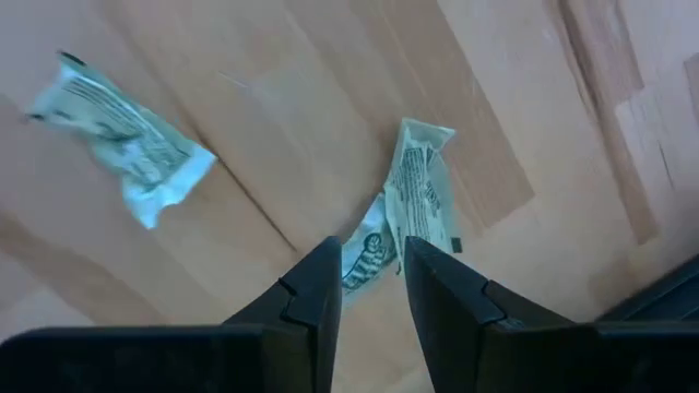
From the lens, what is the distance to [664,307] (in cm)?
16.6

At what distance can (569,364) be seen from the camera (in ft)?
0.14

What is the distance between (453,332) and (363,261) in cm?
7.3

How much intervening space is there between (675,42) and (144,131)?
197 millimetres

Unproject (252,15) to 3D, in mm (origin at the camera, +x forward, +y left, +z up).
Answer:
(116, 31, 59)

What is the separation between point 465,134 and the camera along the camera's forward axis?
13.7cm

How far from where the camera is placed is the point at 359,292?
0.493 ft

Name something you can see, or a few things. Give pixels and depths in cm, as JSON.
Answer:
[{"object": "crumpled sachet", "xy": [369, 257], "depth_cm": 14.3}]

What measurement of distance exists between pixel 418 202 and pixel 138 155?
0.332 feet

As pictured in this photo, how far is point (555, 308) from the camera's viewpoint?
169mm

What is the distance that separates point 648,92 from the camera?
13.9cm

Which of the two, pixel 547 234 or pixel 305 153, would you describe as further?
pixel 547 234

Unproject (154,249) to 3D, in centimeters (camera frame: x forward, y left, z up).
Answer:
(13.7, 7.4, -2.1)

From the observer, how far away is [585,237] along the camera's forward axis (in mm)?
158

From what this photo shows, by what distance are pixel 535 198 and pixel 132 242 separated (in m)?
0.16

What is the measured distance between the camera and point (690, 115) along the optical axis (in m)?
0.14
